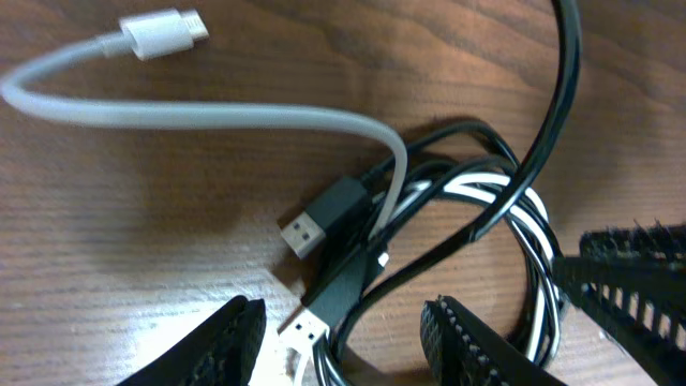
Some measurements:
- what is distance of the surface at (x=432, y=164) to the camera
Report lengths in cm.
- 14.4cm.
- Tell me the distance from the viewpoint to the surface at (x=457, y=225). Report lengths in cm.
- 15.8cm.
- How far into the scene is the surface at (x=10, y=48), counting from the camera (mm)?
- 97mm.
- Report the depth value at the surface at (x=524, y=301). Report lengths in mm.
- 179mm.
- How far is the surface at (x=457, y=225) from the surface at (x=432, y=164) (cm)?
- 3.3cm.
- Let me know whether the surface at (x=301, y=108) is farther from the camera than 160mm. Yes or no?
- No.
